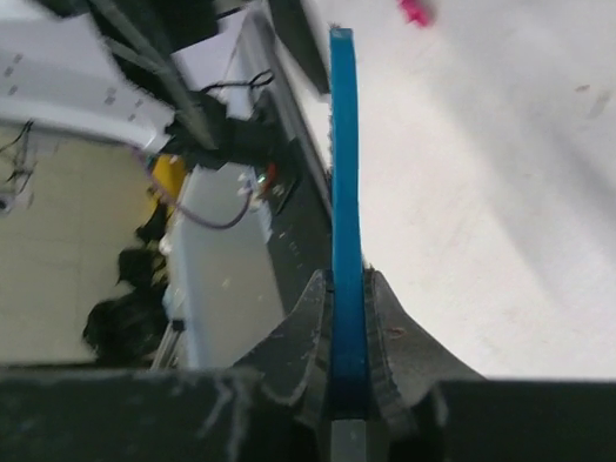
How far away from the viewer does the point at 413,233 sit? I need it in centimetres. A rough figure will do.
41cm
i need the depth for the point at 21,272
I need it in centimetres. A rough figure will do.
285cm
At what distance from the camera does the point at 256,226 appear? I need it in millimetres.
708mm
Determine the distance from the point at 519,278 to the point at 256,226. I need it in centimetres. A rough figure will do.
45cm
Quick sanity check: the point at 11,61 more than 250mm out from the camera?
yes
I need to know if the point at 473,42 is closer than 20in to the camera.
yes
